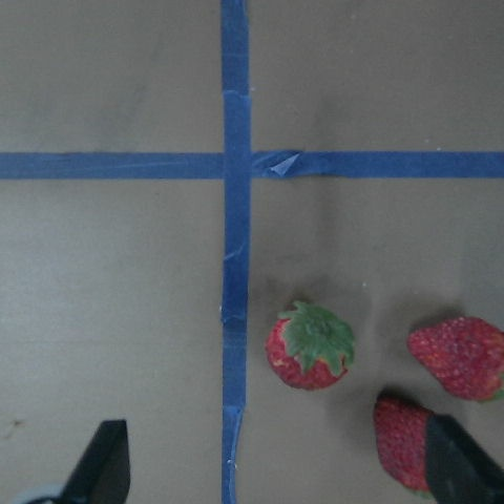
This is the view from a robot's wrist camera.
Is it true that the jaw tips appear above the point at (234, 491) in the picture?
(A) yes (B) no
A
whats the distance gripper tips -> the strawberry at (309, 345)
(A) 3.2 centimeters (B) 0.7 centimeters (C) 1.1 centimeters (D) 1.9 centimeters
A
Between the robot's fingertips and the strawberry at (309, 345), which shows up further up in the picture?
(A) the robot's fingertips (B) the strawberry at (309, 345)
B
